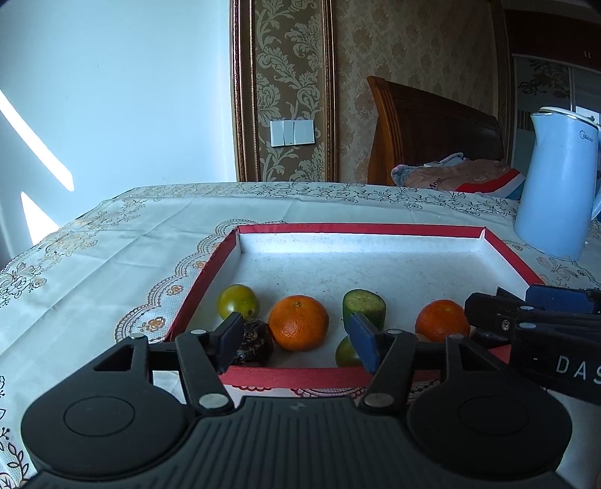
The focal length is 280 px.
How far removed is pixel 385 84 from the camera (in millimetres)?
1093

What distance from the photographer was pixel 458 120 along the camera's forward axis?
147.0 cm

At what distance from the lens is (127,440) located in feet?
0.129

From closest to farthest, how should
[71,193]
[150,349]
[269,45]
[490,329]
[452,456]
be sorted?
[452,456], [150,349], [490,329], [71,193], [269,45]

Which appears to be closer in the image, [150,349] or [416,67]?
[150,349]

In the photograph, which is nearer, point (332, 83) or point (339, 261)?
point (339, 261)

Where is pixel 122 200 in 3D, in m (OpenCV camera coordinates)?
(-0.417, -0.106, 0.562)

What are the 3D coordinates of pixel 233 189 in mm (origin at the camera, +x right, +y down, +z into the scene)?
(-147, -122, 604)

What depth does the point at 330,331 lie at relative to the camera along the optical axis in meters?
0.215

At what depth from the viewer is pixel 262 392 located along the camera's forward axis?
161 millimetres

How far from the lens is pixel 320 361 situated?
0.618 ft

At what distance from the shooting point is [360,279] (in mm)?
279

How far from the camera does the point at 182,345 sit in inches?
3.44

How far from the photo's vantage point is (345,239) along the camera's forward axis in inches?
12.59

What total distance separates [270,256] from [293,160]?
0.730 metres

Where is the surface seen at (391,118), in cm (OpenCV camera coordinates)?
(39.4, -54.4, 109.5)

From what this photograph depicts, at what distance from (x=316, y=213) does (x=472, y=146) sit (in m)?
1.779

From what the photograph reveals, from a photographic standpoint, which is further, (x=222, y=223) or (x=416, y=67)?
(x=416, y=67)

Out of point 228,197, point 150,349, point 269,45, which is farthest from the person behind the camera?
point 269,45

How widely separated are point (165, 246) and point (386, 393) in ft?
1.188

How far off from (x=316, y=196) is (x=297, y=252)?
0.770 feet

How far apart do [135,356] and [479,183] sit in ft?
4.543

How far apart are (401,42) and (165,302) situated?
5.101 feet
